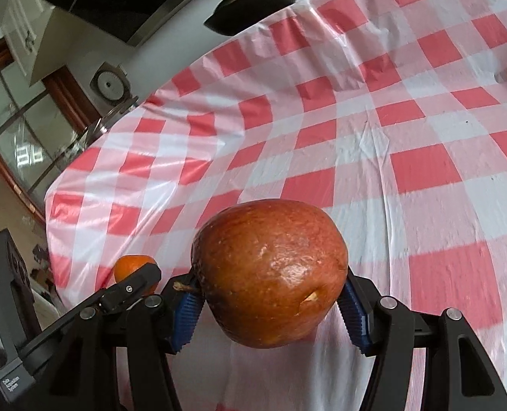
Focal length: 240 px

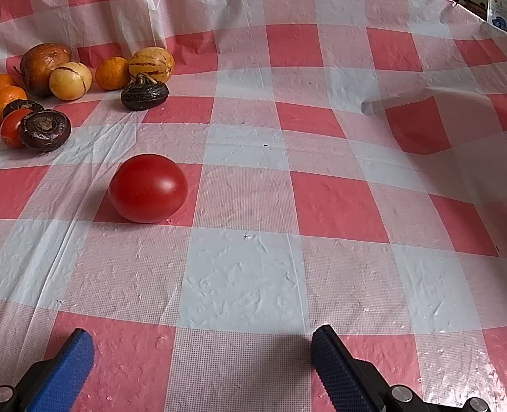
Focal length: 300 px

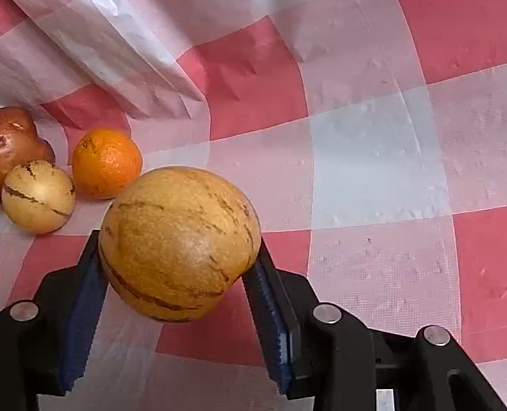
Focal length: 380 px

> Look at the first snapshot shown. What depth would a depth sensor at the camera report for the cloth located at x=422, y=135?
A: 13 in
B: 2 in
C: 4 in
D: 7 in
D
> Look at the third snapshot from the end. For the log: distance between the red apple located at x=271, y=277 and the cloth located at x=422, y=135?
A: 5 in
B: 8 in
B
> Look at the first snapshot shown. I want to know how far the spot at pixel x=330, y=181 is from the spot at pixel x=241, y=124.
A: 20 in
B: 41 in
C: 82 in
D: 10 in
D
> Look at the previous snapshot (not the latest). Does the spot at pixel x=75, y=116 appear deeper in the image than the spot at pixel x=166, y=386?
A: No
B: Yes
B
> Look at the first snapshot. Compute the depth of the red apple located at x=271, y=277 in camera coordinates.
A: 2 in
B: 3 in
B
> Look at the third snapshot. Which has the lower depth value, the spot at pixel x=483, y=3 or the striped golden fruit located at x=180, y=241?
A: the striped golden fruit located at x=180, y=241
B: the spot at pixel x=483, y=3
A
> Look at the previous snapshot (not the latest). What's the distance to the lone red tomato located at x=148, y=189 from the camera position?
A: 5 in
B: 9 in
A
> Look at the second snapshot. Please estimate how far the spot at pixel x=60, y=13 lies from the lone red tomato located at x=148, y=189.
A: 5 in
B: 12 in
B
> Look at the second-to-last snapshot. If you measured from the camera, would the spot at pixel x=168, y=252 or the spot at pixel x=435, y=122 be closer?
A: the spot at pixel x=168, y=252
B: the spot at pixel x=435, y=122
A
